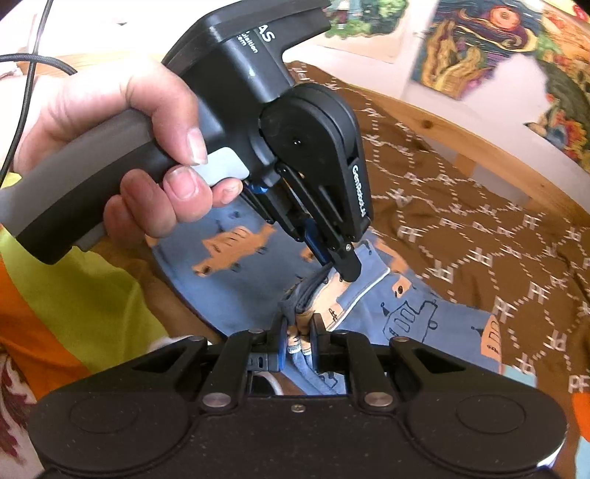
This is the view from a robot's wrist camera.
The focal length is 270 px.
Q: is pixel [457, 87] behind pixel [132, 124] depth-wise
(1) Yes
(2) No
A: (1) Yes
Q: What's the distance between pixel [453, 164] and pixel [277, 81]?
(1) 52.8 cm
(2) 36.3 cm
A: (1) 52.8 cm
Q: Measured from the camera, is pixel [453, 164] farther than pixel [277, 81]?
(1) Yes
(2) No
A: (1) Yes
Q: Pixel [132, 124] from pixel [405, 42], distance?
(1) 14.7 cm
(2) 67.3 cm
(3) 144.1 cm
(4) 31.4 cm
A: (2) 67.3 cm
